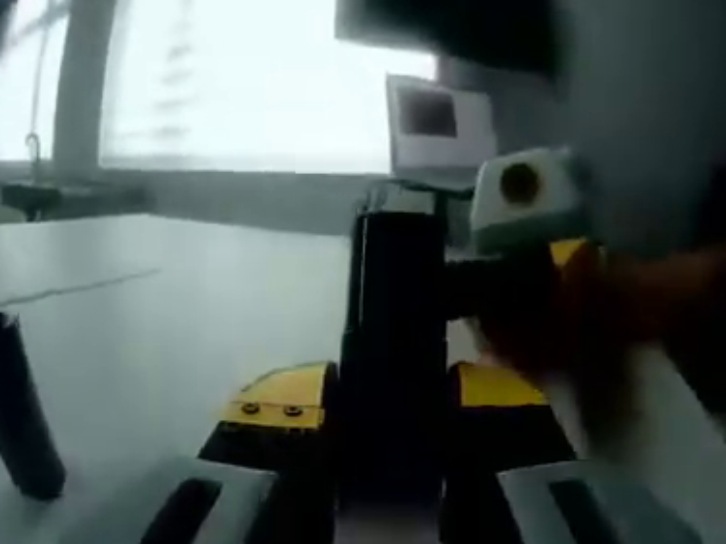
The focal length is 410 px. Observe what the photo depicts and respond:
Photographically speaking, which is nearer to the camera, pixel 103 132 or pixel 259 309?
pixel 259 309

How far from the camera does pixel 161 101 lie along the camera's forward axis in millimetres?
1624

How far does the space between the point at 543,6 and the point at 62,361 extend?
126.3 centimetres

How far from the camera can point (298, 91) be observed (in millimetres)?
1364

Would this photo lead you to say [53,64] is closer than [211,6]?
No

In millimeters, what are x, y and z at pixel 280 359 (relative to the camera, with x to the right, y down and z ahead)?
(-64, 71, 317)

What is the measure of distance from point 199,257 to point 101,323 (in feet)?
1.004

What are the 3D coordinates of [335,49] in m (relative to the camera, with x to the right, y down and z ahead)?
(-0.102, -0.772, 1.277)

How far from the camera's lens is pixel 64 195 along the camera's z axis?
1491 mm

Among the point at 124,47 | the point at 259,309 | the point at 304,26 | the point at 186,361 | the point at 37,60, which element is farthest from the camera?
the point at 37,60

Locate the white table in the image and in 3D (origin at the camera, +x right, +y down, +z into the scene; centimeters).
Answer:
[165,321], at (-19.5, 5.6, 37.4)

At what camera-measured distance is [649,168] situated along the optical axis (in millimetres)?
930

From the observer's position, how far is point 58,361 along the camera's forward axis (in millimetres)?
257

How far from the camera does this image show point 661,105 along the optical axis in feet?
2.853

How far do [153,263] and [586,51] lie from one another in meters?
1.205

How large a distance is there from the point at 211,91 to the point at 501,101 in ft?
3.823

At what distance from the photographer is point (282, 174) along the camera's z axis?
145.3cm

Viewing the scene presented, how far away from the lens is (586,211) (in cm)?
23.6
